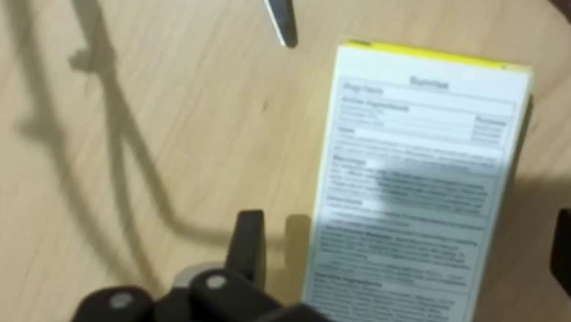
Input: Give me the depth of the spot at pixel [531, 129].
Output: Depth: 17 centimetres.
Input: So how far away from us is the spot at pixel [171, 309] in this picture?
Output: That's 12 centimetres.
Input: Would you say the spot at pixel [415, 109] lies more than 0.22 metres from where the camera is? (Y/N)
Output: N
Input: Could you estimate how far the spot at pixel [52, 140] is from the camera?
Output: Estimated at 19 centimetres.
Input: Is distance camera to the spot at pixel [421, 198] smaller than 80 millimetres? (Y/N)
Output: N
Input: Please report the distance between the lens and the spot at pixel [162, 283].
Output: The spot at pixel [162, 283] sits about 20 centimetres away.
